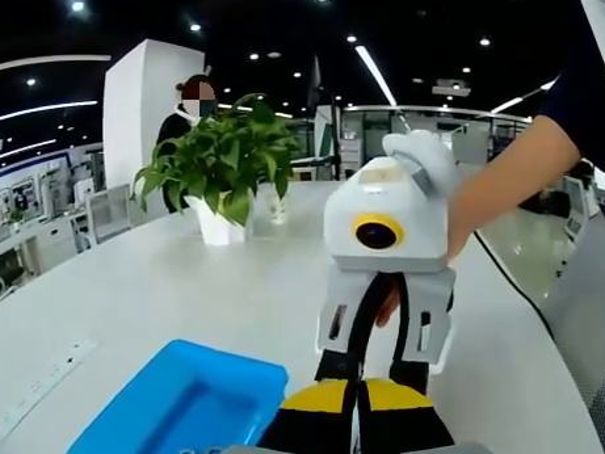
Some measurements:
(1) Estimate depth: pixel (271,301).
Options: 0.384 m | 0.744 m | 0.198 m
Solution: 0.384 m
(2) distance pixel (470,75) and pixel (271,301)
Options: 13.411 m | 8.553 m | 5.455 m | 21.029 m
Solution: 5.455 m
(3) Which object lies further away from the lens, pixel (404,138) or pixel (146,244)?
Options: pixel (404,138) | pixel (146,244)
Solution: pixel (146,244)
(4) Determine whether pixel (414,197) or pixel (239,406) is closer to the camera.
Options: pixel (414,197) | pixel (239,406)
Solution: pixel (414,197)
(5) Can you tell how far pixel (470,75) is from the camera?
Options: 5.870 m | 8.947 m | 13.636 m | 3.851 m
Solution: 3.851 m
(6) distance camera pixel (147,386)
Options: 0.294 m | 0.179 m
Solution: 0.179 m
(7) What is the Euclidean distance between pixel (146,244) and pixel (239,406)?
Options: 0.467 m | 0.678 m
Solution: 0.678 m
